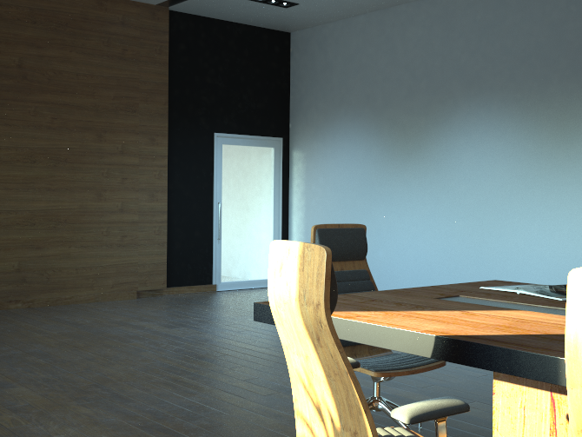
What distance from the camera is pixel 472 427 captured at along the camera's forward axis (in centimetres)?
433

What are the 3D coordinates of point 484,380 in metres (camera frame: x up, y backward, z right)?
(-1.14, -5.48, 1.36)

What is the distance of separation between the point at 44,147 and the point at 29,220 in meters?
0.86

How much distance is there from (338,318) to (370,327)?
0.17 meters

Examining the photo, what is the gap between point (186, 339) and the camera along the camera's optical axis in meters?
6.87

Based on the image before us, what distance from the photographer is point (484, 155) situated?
8.71 metres

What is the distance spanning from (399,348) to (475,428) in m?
1.81

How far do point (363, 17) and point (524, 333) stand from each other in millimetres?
8024

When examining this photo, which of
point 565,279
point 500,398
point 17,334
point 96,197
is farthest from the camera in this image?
point 96,197

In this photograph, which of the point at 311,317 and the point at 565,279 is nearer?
the point at 311,317

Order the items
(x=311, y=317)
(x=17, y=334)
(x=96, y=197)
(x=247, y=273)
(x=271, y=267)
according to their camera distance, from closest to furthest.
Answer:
(x=311, y=317)
(x=271, y=267)
(x=17, y=334)
(x=96, y=197)
(x=247, y=273)

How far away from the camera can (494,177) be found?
339 inches

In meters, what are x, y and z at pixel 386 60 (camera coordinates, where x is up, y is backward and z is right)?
(2.01, -9.83, 1.21)

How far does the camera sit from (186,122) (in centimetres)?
1012

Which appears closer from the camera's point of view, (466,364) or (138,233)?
(466,364)

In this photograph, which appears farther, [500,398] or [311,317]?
[500,398]

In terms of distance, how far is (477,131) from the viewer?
8783 millimetres

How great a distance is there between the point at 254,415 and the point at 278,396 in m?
0.47

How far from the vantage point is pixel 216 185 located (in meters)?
10.5

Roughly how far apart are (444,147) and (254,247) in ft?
10.5

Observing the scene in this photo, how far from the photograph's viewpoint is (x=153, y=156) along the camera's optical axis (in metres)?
9.70

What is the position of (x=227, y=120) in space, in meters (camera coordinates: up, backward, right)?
(1.35, -10.56, -0.88)

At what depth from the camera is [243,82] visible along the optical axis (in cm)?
1073
